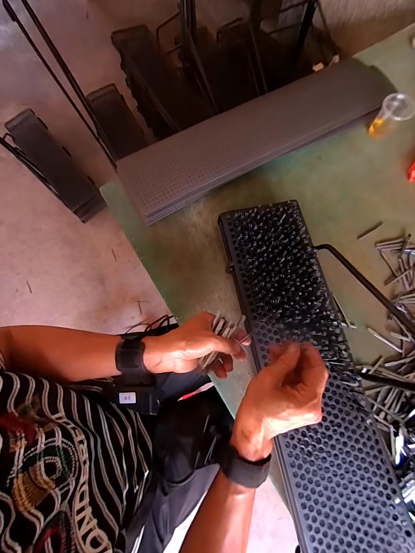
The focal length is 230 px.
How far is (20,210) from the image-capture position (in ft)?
3.64

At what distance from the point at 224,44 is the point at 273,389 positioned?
1400 mm

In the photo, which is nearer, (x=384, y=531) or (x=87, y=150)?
(x=384, y=531)

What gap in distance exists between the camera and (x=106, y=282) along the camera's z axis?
3.387 feet

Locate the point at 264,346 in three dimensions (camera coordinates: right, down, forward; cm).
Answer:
(8.8, 10.7, 35.1)

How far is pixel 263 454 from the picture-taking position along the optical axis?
25.5cm

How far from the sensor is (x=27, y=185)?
3.548 ft

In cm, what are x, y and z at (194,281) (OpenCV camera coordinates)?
(-2.6, 0.9, 44.4)

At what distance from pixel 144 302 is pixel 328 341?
812 mm

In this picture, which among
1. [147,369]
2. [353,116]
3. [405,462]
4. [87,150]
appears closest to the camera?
[147,369]

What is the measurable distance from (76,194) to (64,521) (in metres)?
1.06

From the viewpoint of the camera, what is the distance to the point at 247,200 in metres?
0.50

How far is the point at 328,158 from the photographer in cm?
52.7

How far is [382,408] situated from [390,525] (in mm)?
146

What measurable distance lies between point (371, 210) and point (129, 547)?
27.38 inches

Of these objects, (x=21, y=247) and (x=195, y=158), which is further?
(x=21, y=247)

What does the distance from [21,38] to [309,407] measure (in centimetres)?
208.1

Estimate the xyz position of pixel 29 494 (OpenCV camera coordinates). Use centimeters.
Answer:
(-14.5, 17.8, 18.7)

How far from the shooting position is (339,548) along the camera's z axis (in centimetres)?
29.2

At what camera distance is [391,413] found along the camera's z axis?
0.38 m

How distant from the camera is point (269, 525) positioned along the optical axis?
81.2 cm

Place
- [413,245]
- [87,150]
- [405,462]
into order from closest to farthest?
[405,462], [413,245], [87,150]

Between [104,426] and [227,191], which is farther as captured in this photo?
[227,191]
